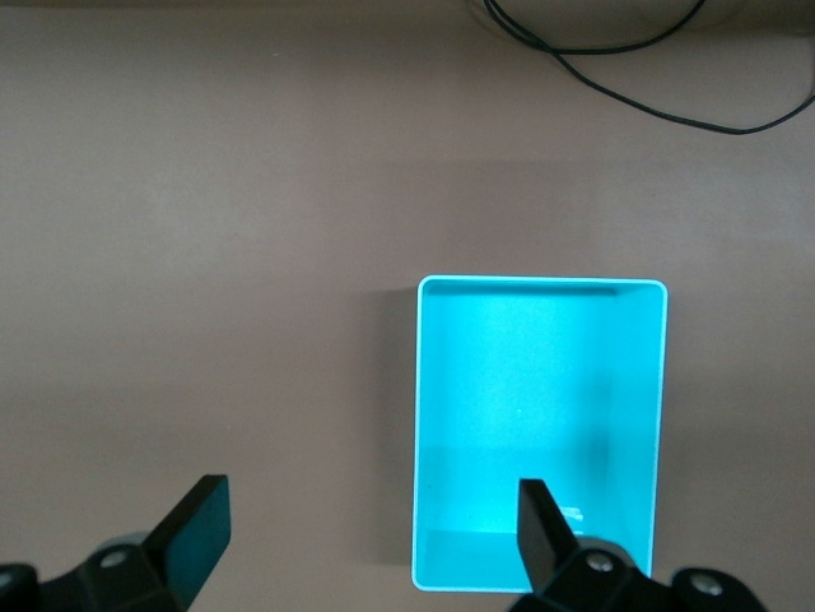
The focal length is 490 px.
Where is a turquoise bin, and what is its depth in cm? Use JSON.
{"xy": [539, 370], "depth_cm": 58.0}
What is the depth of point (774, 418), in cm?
57.7
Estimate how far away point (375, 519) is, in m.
0.596
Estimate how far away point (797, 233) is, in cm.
56.5
